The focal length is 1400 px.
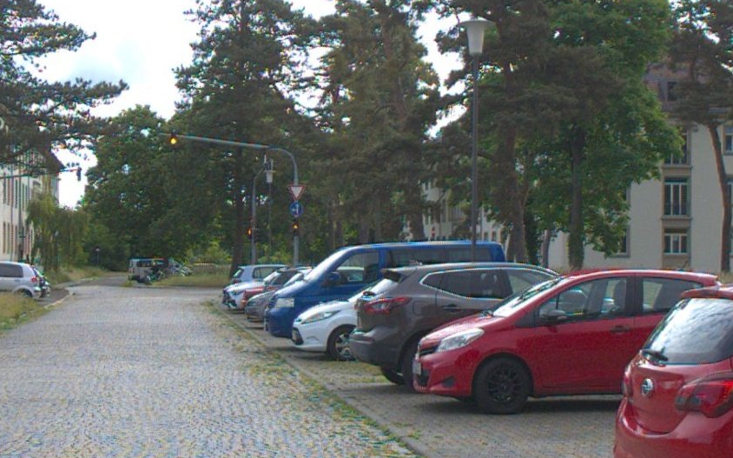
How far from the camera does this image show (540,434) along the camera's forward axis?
13.3 meters

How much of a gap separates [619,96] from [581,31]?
311 centimetres

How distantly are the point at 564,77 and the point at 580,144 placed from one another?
12810 millimetres

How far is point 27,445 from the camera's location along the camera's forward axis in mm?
11562

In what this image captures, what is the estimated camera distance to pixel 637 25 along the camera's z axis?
216ft

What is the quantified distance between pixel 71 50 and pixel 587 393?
5772 cm

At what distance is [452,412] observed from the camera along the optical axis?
15.2m

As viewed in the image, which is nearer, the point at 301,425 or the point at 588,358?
the point at 301,425

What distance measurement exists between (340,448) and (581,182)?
50.7 metres

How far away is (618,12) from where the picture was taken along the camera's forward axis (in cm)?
6227

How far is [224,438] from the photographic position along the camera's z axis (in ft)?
40.2

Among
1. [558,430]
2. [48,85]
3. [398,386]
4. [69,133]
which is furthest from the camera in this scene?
[48,85]

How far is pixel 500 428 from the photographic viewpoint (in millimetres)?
13792

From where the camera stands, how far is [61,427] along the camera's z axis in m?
12.9

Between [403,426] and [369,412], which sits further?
[369,412]

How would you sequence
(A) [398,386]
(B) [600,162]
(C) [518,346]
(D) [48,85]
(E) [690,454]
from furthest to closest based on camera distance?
1. (D) [48,85]
2. (B) [600,162]
3. (A) [398,386]
4. (C) [518,346]
5. (E) [690,454]

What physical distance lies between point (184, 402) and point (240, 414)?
1.17 metres

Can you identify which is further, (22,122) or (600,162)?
(22,122)

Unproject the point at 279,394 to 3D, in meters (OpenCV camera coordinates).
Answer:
(-1.07, 1.93, 17.13)

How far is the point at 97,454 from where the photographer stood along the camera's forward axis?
11.0 m

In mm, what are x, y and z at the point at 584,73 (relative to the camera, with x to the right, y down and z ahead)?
(7920, -5405, 52081)

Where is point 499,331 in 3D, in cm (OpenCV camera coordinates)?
(143, 105, 1528)

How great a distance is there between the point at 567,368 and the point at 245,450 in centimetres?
487
